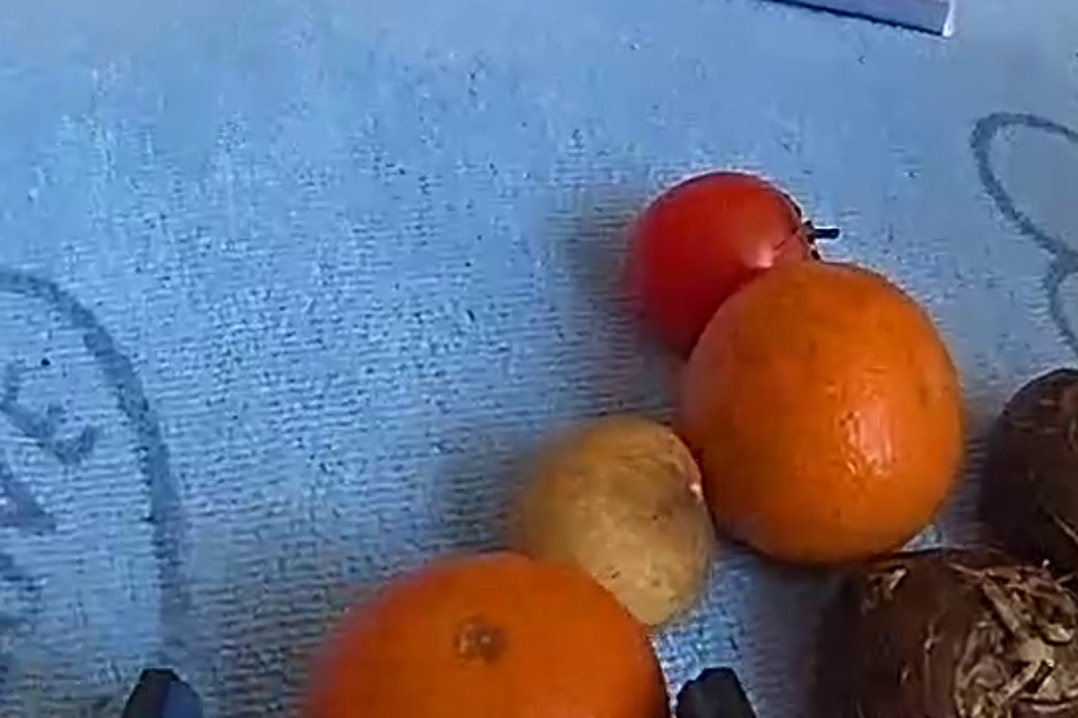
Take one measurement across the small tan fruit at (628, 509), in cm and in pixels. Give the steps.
Actual size ≈ 2.4 cm
Opposite edges: (539, 455), (711, 560)
Size in the image = √((711 - 539)² + (560 - 455)²) = 202 px
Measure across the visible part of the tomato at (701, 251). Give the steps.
Actual size ≈ 2.8 cm
Opposite edges: (632, 304), (781, 191)
Size in the image = √((781 - 632)² + (304 - 191)²) = 187 px
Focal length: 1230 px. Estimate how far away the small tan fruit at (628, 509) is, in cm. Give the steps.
Distance from the camera = focal length · actual size / size in the image = 1230 · 2.4 / 202 = 14.6 cm
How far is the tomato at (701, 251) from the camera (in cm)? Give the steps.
Distance from the camera = focal length · actual size / size in the image = 1230 · 2.8 / 187 = 18.4 cm
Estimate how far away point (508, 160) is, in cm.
20.4
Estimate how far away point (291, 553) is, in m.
0.156
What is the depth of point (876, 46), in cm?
23.4
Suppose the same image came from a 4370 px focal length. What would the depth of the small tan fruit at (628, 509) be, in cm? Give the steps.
Distance from the camera = focal length · actual size / size in the image = 4370 · 2.4 / 202 = 51.9 cm
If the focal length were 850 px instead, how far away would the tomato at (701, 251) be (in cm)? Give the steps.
Distance from the camera = focal length · actual size / size in the image = 850 · 2.8 / 187 = 12.7 cm
